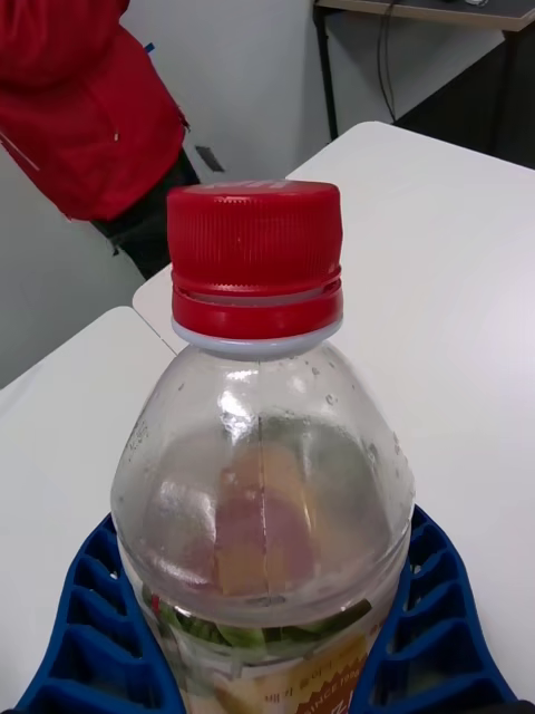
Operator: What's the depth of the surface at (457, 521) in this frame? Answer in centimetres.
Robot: 43.6
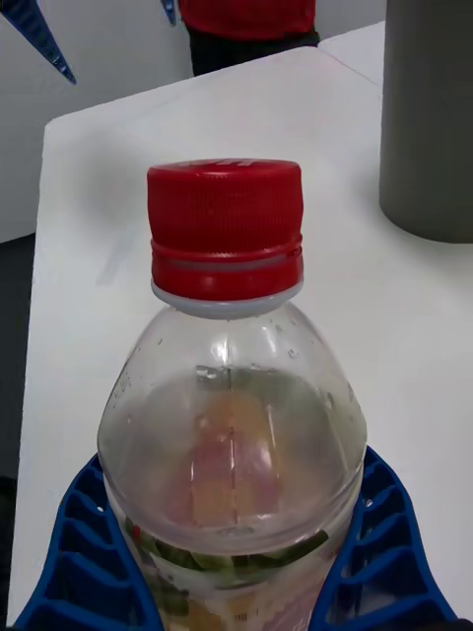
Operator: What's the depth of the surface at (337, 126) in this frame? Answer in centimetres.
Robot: 59.4
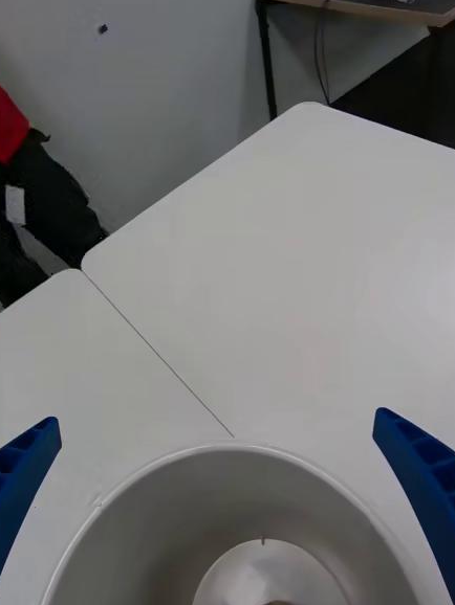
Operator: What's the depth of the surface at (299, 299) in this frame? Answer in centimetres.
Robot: 59.0
